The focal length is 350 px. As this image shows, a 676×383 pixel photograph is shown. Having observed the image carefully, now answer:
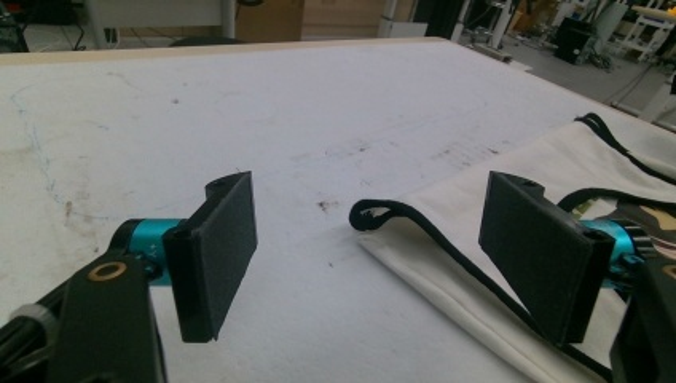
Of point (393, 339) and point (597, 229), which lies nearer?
point (597, 229)

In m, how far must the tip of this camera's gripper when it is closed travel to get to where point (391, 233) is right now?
0.09

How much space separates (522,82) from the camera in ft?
1.67

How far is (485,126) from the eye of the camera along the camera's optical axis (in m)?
0.35

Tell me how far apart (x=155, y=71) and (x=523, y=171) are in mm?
326

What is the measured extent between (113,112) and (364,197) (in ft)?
0.61

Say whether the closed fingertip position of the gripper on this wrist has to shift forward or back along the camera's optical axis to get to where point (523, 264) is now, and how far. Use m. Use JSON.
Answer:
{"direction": "back", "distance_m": 0.025}

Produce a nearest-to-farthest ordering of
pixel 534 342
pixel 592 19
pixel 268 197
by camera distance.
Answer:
pixel 534 342 < pixel 268 197 < pixel 592 19

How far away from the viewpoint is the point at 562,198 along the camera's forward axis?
0.26 metres

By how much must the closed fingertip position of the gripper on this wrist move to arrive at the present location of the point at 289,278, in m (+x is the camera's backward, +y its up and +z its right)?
(-0.047, -0.033, -0.032)

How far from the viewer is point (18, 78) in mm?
253

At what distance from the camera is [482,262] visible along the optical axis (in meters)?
0.19

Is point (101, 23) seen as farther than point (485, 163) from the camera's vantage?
Yes

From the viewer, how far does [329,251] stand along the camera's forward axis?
17.8 cm

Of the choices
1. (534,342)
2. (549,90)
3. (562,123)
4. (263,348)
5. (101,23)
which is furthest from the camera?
(101,23)

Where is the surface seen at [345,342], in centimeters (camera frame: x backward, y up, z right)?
(-14.1, -6.2, 0.3)

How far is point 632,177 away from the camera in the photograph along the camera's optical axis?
1.013 ft

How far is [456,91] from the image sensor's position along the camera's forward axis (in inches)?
16.30

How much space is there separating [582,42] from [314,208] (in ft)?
13.76

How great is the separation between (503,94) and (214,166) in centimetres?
38.1

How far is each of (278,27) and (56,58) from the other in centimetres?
198.0

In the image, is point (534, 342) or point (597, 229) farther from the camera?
point (534, 342)

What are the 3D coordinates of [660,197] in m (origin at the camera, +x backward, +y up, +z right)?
(-0.294, -0.005, 0.276)

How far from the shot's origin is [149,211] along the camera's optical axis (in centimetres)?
17.6

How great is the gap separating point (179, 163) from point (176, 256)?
6.25 inches

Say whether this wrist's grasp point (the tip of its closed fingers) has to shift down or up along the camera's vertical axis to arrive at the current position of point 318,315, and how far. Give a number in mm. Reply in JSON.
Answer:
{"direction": "down", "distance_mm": 46}

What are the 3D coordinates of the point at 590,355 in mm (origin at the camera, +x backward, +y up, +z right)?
(-158, -75, 116)
